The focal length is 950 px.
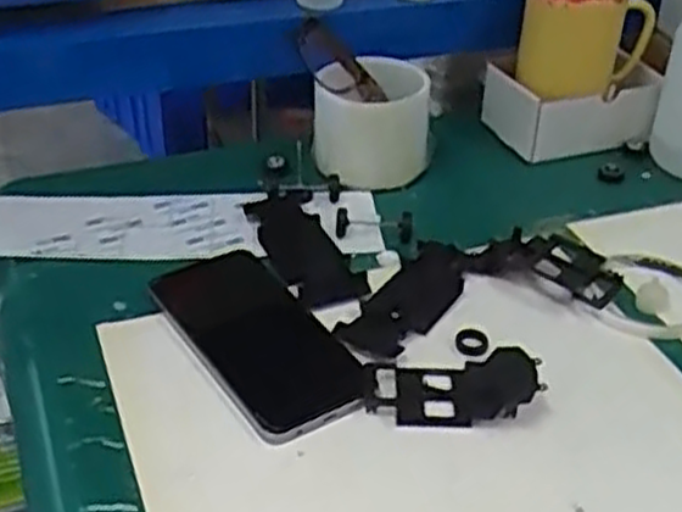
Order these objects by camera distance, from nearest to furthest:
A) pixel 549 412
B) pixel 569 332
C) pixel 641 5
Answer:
pixel 549 412 < pixel 569 332 < pixel 641 5

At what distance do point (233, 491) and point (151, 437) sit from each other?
6.0 centimetres

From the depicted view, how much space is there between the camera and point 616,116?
76.9 centimetres

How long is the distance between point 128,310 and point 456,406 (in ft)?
0.703

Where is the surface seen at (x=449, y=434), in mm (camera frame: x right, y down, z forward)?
(59, 97, 515)

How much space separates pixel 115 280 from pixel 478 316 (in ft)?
0.769

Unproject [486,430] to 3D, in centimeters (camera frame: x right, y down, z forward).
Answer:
(7.9, 9.5, 51.4)

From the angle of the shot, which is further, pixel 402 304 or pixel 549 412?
pixel 402 304

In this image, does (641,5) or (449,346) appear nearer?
(449,346)

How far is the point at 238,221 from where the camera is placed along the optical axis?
685mm

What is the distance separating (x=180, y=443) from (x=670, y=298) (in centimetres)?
32.8

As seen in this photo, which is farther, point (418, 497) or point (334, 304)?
point (334, 304)

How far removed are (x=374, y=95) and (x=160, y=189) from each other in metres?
0.174

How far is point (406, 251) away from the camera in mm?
662

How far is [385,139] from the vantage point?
708mm

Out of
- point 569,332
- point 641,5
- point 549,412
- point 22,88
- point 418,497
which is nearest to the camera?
point 418,497

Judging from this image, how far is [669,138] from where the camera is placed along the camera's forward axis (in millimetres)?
757

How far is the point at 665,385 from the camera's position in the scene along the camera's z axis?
0.553 meters

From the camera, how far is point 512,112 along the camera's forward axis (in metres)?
0.776

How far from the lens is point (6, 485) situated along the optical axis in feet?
2.916

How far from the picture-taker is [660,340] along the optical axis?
1.934 feet

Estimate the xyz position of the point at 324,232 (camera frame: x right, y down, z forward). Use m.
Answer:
(-0.012, -0.017, 0.675)

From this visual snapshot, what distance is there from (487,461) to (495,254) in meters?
0.182
